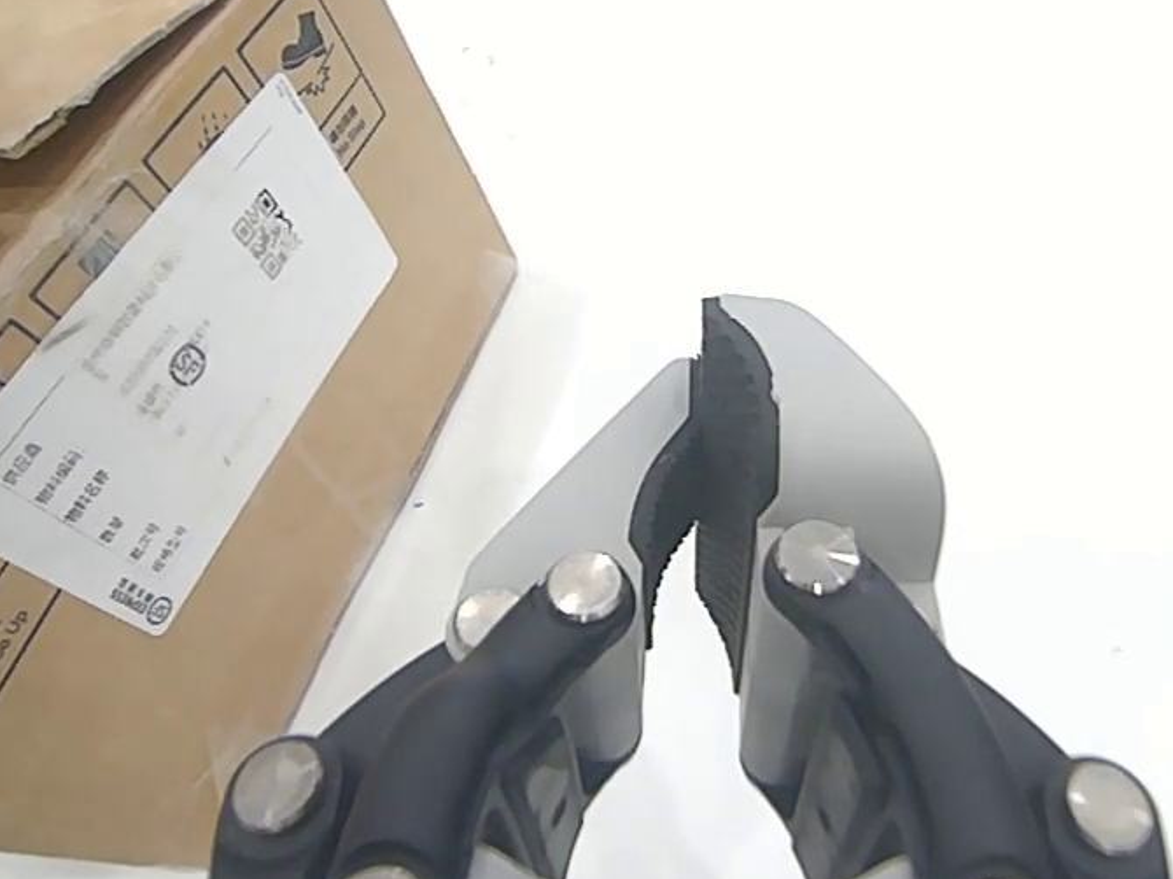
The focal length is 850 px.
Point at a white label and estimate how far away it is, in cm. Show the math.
Location: (161, 345)
Edge pixels: (32, 573), (349, 180)
Span in the image = √((349 - 32)² + (573 - 180)²) = 505 px
Real span ≈ 12.7 cm
Distance = focal length · real span / span in the image = 850 · 12.7 / 505 = 21.4 cm
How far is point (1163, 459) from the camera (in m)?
0.270
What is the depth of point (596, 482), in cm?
10.5
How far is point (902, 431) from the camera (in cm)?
10.1
